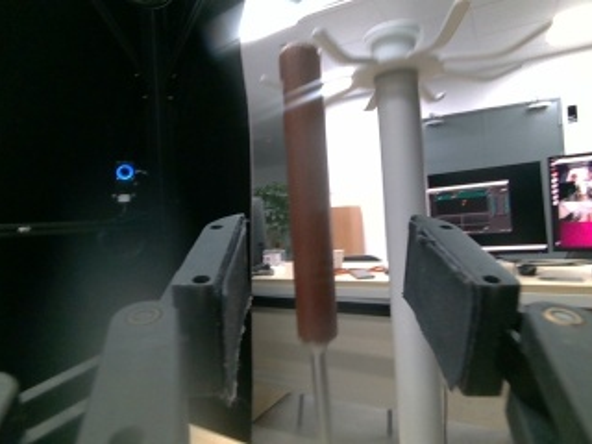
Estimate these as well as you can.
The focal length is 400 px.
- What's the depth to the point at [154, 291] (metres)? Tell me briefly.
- The estimated depth of the point at [154, 291] from the camera is 1.563 metres.
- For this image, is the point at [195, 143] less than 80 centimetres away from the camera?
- Nope.
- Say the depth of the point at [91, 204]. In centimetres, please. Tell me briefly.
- In camera coordinates, the point at [91, 204] has a depth of 141.8 centimetres.
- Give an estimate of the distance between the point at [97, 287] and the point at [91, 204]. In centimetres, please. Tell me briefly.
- A string stretched from the point at [97, 287] to the point at [91, 204] would measure 29.9 centimetres.
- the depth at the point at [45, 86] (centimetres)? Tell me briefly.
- The point at [45, 86] sits 127.6 centimetres from the camera.
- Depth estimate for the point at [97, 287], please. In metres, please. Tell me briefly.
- The distance between the lens and the point at [97, 287] is 1.431 metres.
